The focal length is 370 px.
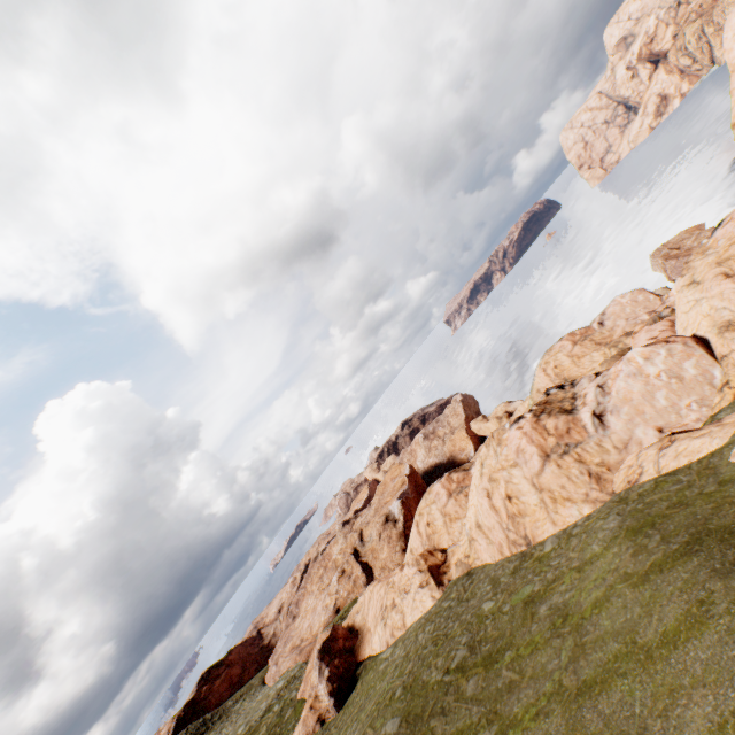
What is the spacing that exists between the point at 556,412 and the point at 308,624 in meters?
50.2

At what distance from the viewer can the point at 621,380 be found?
21.4m

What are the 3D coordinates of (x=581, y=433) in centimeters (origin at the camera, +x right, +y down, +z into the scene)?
(1280, 395, 2197)

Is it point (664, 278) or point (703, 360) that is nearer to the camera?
point (703, 360)

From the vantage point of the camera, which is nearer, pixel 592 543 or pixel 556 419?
pixel 592 543

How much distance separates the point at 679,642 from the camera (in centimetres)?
884

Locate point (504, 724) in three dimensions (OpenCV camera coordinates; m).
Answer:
(4.58, 11.90, 12.27)

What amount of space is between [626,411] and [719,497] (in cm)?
861

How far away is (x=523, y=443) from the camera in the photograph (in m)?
24.0

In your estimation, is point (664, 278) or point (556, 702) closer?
point (556, 702)

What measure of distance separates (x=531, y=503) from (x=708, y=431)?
386 inches

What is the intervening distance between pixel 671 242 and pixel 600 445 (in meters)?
59.1

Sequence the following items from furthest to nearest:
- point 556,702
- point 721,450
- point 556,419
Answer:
point 556,419 > point 721,450 > point 556,702

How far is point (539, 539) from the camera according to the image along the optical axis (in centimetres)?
2181

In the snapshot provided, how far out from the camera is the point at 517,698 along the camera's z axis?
12.8m

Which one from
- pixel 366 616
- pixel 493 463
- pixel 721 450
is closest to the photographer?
pixel 721 450

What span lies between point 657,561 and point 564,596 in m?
4.87

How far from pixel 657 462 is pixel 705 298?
9.75 metres

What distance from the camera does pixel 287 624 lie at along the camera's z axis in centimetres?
6469

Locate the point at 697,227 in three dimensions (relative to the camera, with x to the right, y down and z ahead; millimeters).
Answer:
(51941, -21951, 57812)

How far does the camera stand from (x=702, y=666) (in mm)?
7828

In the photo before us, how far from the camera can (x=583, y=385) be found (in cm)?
2419

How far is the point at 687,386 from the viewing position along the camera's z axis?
1941 cm
